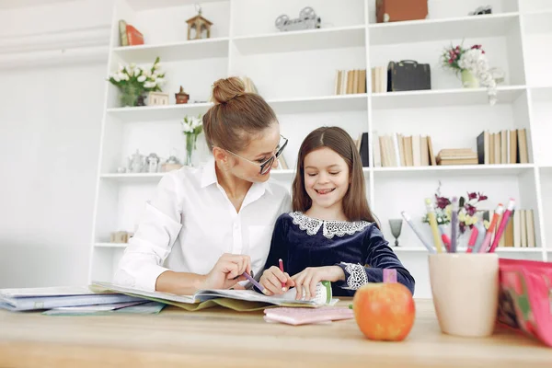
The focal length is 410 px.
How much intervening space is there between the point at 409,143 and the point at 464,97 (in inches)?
19.6

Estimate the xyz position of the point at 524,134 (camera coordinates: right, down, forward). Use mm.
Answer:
(1627, -322, 2713)

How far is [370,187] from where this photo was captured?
2729 mm

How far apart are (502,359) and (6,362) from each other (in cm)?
55

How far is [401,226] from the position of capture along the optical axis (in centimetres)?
291

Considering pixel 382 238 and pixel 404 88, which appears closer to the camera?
pixel 382 238

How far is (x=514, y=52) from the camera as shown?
2.90 m

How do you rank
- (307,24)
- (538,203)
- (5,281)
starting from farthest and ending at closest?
(5,281), (307,24), (538,203)

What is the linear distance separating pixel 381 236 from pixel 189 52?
8.41 feet

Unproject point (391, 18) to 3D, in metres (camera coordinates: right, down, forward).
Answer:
(0.82, -1.17, 2.95)

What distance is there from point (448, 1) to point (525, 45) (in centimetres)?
71

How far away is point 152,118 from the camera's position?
3.51 metres

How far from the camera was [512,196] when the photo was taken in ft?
9.62

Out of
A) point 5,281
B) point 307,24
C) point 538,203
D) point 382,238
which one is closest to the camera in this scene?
point 382,238

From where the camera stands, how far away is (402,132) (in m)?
3.13

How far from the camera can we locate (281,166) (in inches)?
119

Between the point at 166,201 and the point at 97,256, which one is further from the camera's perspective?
the point at 97,256

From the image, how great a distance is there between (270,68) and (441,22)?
1.31m

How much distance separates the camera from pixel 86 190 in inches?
146

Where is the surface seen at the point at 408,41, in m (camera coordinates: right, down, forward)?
(1.02, -1.09, 3.19)

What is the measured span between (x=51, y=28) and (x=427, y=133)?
139 inches

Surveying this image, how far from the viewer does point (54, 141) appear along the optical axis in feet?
12.6

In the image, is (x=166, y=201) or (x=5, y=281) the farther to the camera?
(x=5, y=281)
